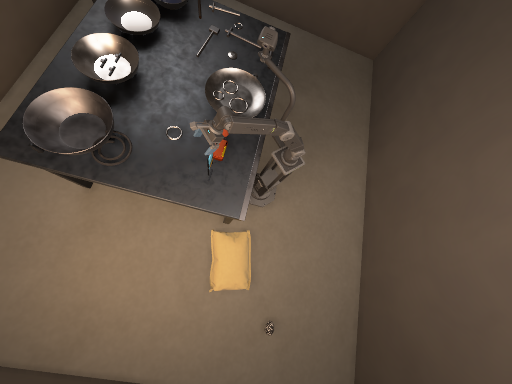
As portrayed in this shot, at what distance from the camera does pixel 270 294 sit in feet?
6.557

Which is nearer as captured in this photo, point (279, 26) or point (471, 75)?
point (471, 75)

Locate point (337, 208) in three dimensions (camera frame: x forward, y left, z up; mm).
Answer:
(2425, -1018, -206)

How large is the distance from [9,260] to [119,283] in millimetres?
874

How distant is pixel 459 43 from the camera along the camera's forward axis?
74.35 inches

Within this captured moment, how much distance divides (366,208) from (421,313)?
1197mm

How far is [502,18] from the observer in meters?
1.590

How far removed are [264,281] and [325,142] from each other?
6.307 ft

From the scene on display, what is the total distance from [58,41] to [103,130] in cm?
197.1

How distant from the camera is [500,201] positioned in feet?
4.262

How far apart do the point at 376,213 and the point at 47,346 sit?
3.315 m

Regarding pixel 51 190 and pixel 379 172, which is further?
pixel 379 172

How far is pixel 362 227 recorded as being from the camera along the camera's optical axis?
2.435 metres

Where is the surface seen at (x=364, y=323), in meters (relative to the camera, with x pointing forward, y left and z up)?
(2.040, -1.141, -1.383)

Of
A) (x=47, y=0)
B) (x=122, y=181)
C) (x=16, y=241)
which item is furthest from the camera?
(x=47, y=0)

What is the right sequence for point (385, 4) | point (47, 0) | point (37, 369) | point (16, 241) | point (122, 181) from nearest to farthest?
point (122, 181)
point (37, 369)
point (16, 241)
point (47, 0)
point (385, 4)

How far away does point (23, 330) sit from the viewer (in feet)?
5.017

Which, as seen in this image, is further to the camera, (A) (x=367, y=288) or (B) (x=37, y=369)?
(A) (x=367, y=288)

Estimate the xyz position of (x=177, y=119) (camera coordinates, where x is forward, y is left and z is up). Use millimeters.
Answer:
(1422, 576, 532)

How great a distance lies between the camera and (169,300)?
70.58 inches

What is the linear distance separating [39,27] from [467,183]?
168.89 inches

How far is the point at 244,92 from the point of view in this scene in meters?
1.602

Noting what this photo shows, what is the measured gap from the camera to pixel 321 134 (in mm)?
2659
